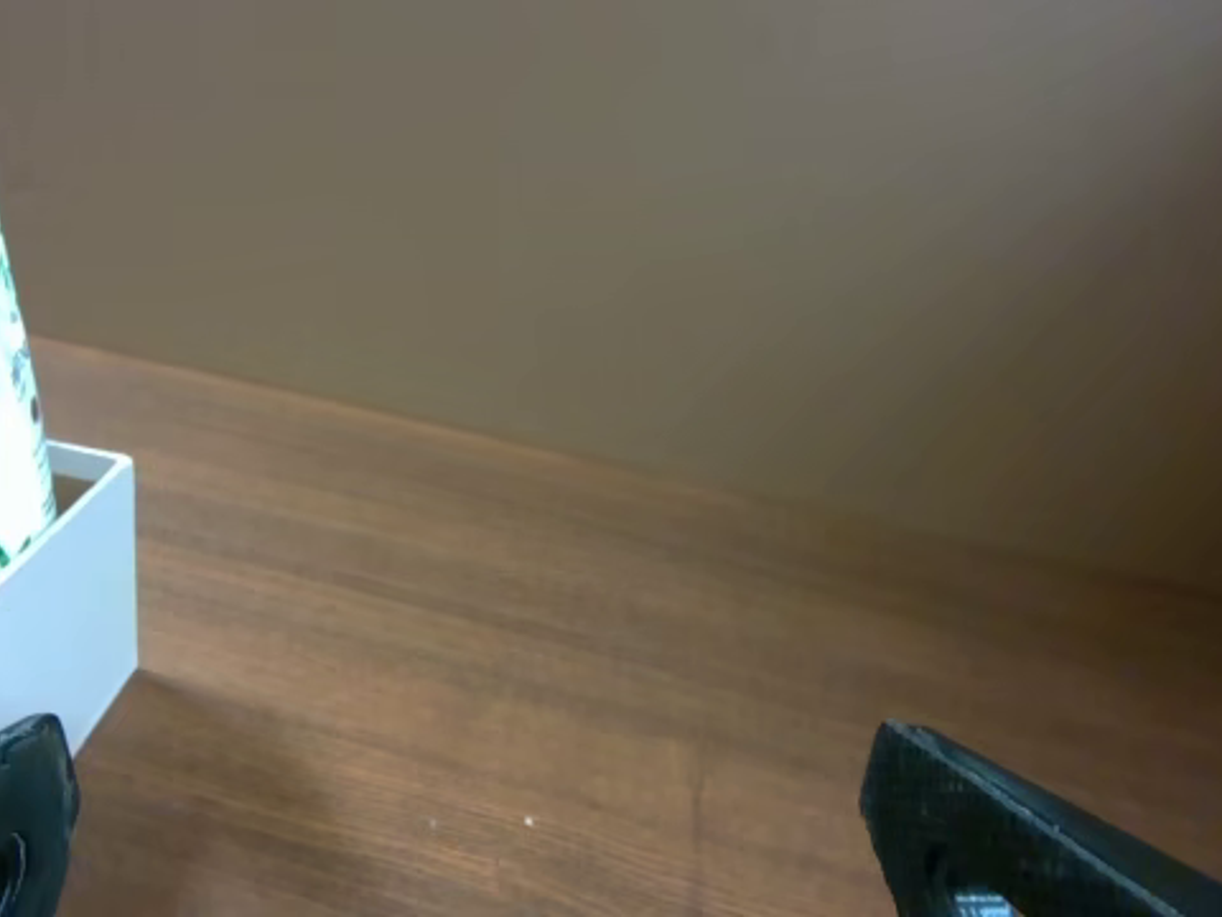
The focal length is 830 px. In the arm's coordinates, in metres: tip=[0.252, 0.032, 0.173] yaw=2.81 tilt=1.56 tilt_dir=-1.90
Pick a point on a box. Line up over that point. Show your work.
Box: pixel (31, 653)
Spot straight below the gripper: below the image
Error right in the image ≈ -0.128 m
Error up in the image ≈ 0.139 m
Image right, in the arm's axes = (cos(yaw), sin(yaw)) = (cos(2.81), sin(2.81)) = (-0.946, 0.326)
Image up, in the arm's axes = (-sin(yaw), cos(yaw)) = (-0.326, -0.946)
Move = error right × image right + error up × image up = -0.128 × (-0.946, 0.326) + 0.139 × (-0.326, -0.946) = (0.076, -0.173) m
Goal = tip + move = (0.252, 0.032) + (0.076, -0.173) = (0.328, -0.141) m
Length of the move = √(0.076² + (-0.173)²) = 0.189 m
Already lined up (within 0.02 m)? 0.189 ≥ 0.02, so no
